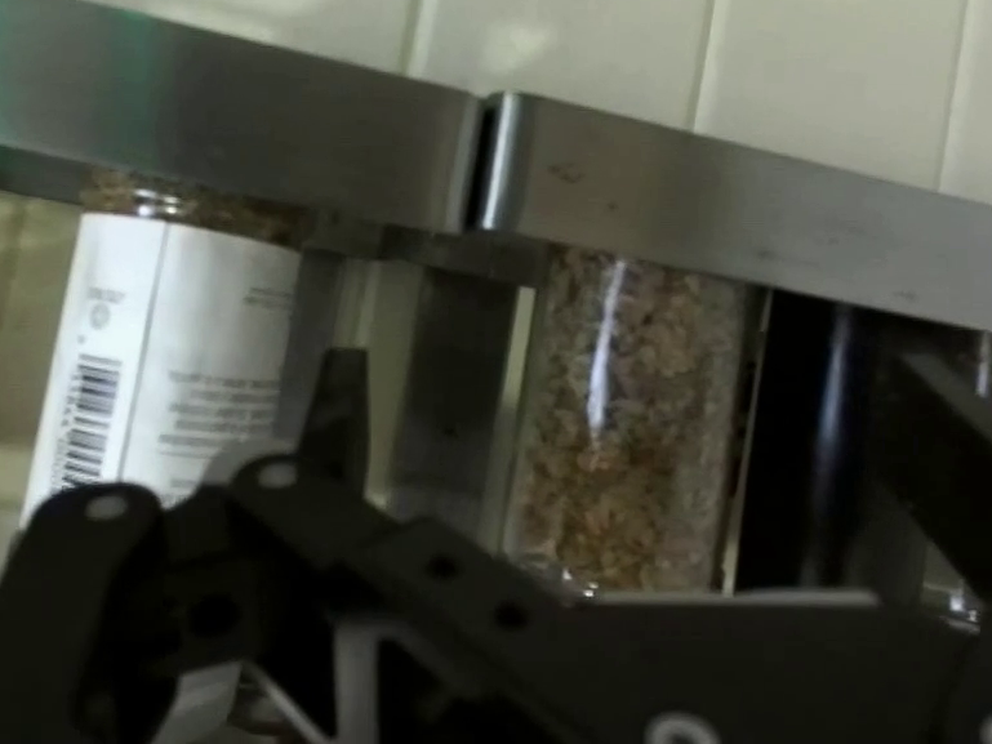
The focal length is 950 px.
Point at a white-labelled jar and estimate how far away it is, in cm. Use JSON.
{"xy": [164, 356], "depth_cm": 15.8}
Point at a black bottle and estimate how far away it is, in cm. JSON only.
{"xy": [814, 436], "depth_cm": 21.1}
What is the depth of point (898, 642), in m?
0.090
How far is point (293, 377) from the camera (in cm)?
23.7
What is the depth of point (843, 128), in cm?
27.5
